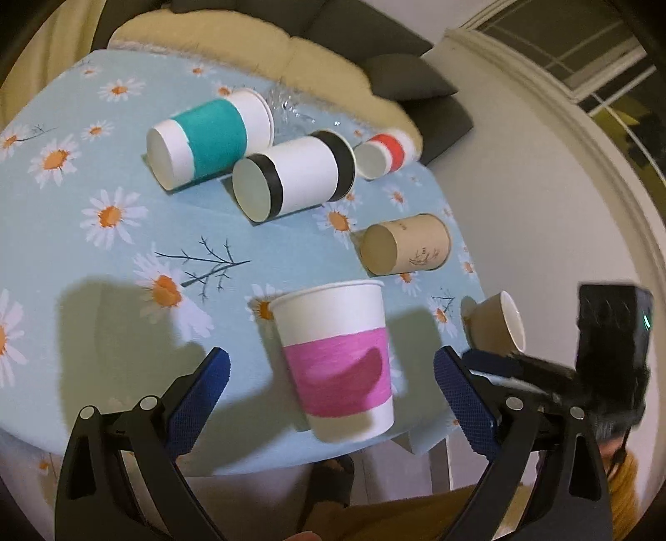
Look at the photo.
- farther from lens, the red-banded cup at x=385, y=154 or the brown cup at x=406, y=250: The red-banded cup
- greater camera distance (the small tan cup at x=498, y=325, the teal-banded cup at x=208, y=142): The small tan cup
- the sofa at x=375, y=63 vs the black-banded cup at x=291, y=179 nearer: The black-banded cup
- depth at the spot at x=214, y=249: 17.4 cm
- camera-to-spot at x=425, y=132 distance: 84.0 cm
